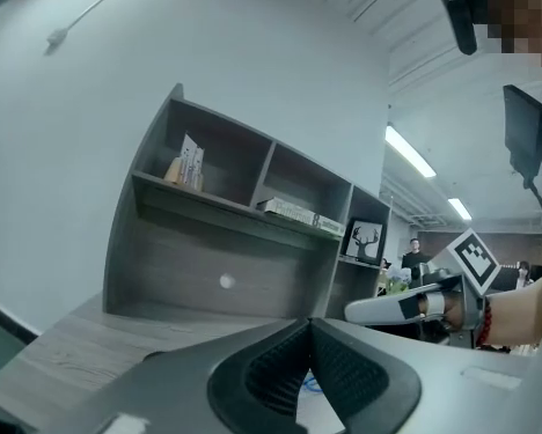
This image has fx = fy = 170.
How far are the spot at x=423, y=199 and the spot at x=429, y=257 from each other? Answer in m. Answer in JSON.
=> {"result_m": 1.940}
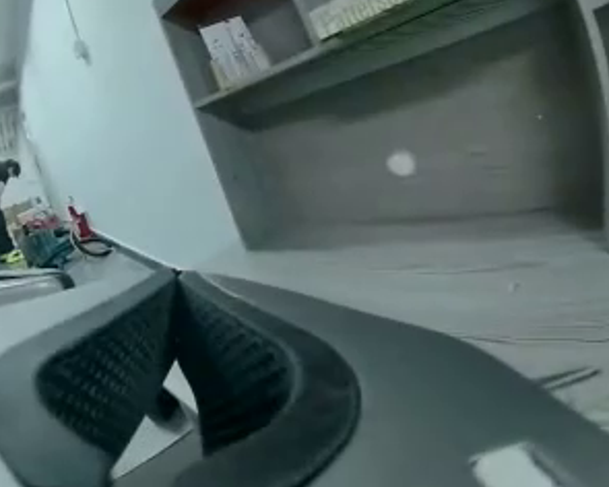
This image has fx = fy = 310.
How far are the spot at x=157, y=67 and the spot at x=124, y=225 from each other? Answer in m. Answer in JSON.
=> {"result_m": 1.262}
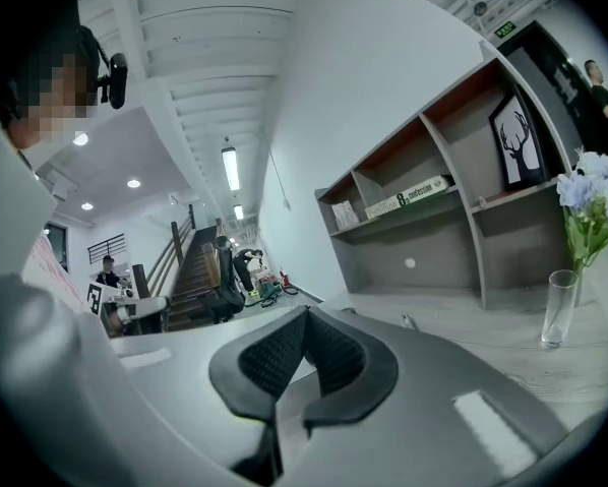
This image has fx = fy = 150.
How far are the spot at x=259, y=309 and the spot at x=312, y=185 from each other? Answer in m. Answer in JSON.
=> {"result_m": 2.130}
